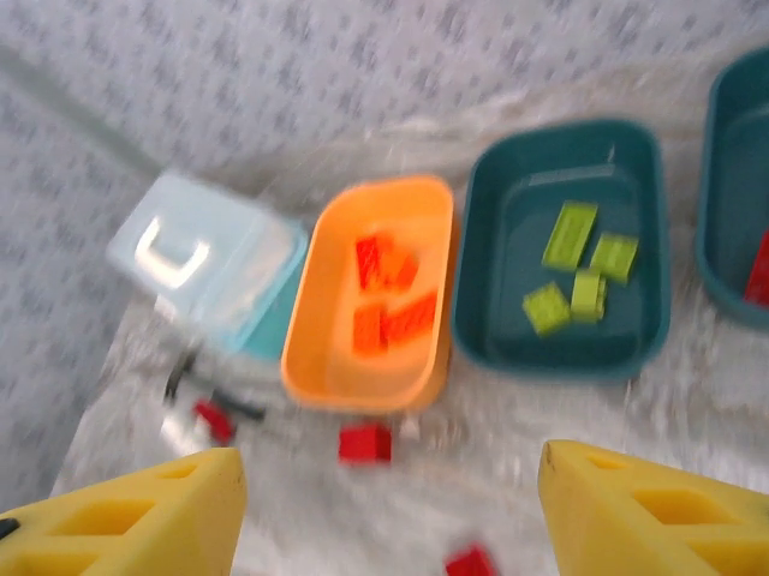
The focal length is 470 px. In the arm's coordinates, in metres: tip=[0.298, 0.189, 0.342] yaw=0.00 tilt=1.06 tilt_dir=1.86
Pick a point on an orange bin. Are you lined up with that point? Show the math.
Orange bin: at (373, 294)
Where the gripper would land if it went straight down: (591, 538)
Offset right in the image ≈ -0.173 m
Offset up in the image ≈ 0.250 m
Image right, in the arm's axes = (cos(yaw), sin(yaw)) = (cos(0.00), sin(0.00)) = (1.000, 0.000)
Image up, in the arm's axes = (-sin(yaw), cos(yaw)) = (0.000, 1.000)
Move = offset right × image right + offset up × image up = -0.173 × (1.000, 0.000) + 0.250 × (0.000, 1.000) = (-0.173, 0.250) m
Goal = tip + move = (0.298, 0.189) + (-0.173, 0.250) = (0.125, 0.439) m
Distance to move = √((-0.173)² + 0.250²) = 0.304 m
Lined up (within 0.02 m)? 0.304 ≥ 0.02, so no
